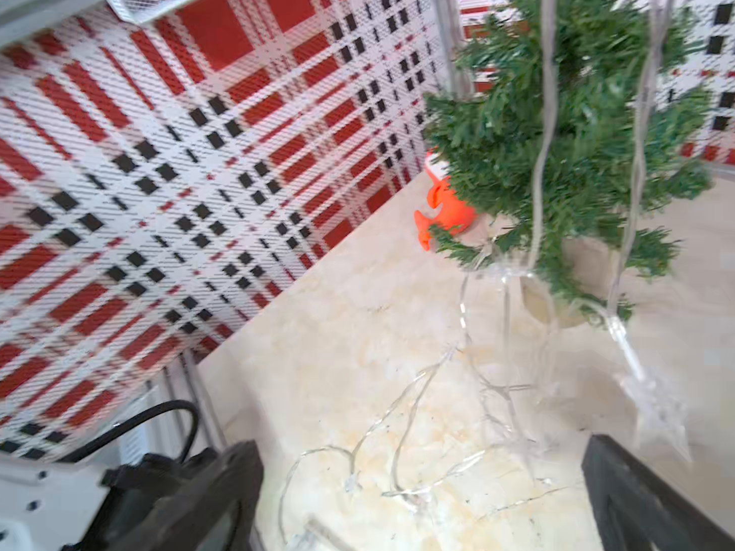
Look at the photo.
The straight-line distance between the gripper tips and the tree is 227 mm.
